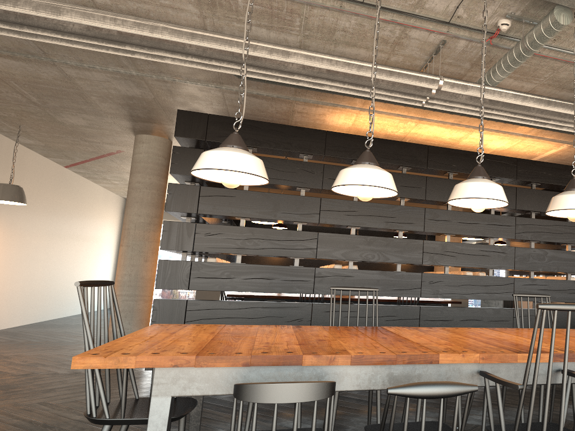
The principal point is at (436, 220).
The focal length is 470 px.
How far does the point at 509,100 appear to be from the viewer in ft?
13.5

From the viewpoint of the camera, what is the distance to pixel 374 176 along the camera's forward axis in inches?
94.0

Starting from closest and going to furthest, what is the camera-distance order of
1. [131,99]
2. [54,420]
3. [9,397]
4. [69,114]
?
1. [54,420]
2. [9,397]
3. [131,99]
4. [69,114]

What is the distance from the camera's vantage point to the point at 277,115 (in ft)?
19.4

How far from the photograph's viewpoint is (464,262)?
5660 mm

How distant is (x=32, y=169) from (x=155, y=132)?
3.45m

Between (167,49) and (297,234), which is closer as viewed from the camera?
(167,49)

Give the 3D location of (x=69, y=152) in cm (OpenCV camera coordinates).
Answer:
(-648, -120, 827)

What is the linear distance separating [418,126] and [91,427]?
446 centimetres

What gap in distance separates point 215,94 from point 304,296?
2.51m

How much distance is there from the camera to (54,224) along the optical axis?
935 centimetres

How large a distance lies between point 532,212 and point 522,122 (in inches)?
69.1

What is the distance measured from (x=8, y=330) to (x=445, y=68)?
850 cm

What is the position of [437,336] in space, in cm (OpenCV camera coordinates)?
(1, 65, 261)

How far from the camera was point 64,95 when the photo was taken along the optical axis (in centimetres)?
553

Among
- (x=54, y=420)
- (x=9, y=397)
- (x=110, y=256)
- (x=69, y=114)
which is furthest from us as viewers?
(x=110, y=256)

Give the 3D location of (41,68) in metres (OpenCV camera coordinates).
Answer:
(-4.05, -1.56, 4.80)

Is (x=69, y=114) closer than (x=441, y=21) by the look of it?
No

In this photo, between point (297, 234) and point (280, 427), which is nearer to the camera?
point (280, 427)

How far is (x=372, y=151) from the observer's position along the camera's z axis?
5438 millimetres

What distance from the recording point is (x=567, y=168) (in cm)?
630

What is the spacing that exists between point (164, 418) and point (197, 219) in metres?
4.04

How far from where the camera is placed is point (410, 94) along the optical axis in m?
4.16
